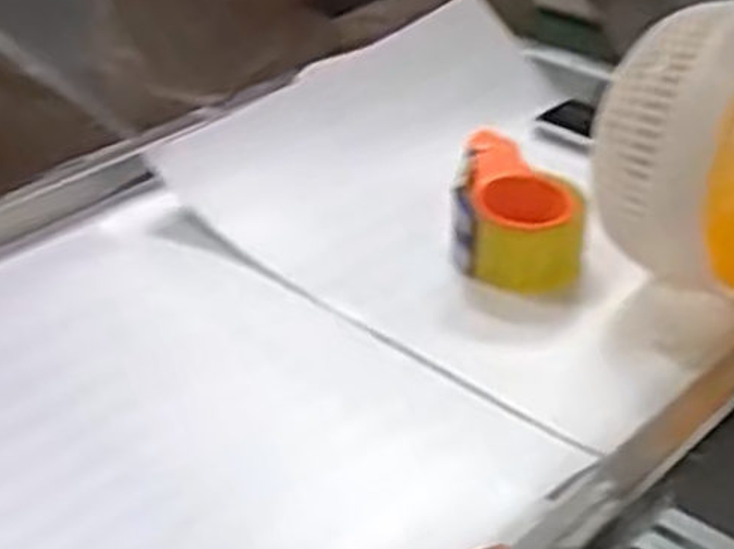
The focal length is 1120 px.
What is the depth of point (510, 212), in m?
0.889
